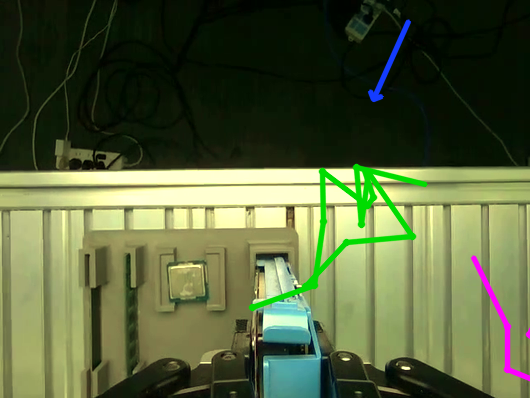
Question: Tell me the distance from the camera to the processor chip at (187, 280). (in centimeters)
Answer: 30.2 centimeters

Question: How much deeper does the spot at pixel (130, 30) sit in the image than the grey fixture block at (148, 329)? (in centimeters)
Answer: 84.0 centimeters

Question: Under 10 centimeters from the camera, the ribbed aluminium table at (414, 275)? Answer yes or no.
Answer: no

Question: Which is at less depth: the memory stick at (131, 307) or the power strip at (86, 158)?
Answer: the memory stick

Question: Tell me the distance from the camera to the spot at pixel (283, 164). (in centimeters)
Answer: 115.4 centimeters

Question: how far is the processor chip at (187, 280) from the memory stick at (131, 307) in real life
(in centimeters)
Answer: 5.6 centimeters

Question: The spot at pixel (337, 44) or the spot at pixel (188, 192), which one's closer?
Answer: the spot at pixel (188, 192)

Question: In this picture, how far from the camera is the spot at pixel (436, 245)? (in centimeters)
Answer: 33.0 centimeters

